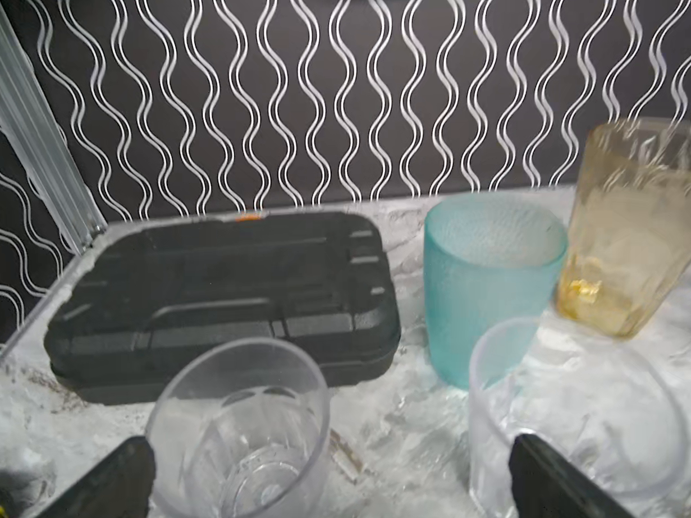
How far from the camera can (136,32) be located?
0.40 meters

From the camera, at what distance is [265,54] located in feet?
1.40

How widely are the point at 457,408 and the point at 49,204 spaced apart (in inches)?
20.62

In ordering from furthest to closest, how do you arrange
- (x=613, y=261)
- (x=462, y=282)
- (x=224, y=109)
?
1. (x=224, y=109)
2. (x=613, y=261)
3. (x=462, y=282)

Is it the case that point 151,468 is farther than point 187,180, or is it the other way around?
point 187,180

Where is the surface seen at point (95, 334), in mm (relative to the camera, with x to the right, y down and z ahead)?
(-164, 46, 246)

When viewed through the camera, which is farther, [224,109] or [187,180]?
[187,180]

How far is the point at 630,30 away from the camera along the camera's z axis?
1.416 feet

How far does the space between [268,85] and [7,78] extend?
28.4 centimetres

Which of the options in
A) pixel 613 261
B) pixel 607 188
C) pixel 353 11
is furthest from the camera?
pixel 353 11

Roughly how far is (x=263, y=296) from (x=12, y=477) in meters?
0.19

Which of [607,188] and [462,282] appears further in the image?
[607,188]

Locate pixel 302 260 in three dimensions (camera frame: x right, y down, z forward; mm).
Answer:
(-33, 0, 290)

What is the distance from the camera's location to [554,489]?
87 millimetres

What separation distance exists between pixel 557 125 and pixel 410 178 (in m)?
0.20

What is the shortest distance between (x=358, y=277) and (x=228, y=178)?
1.016 ft

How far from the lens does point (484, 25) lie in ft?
1.39

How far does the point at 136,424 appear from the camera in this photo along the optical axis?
271mm

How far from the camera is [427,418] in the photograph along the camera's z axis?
0.26 metres

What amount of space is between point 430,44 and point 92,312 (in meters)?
0.42

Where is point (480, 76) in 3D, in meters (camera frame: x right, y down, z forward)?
(0.163, -0.208, 0.452)

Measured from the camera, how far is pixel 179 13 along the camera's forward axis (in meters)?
0.40

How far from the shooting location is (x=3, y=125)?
41.0 cm
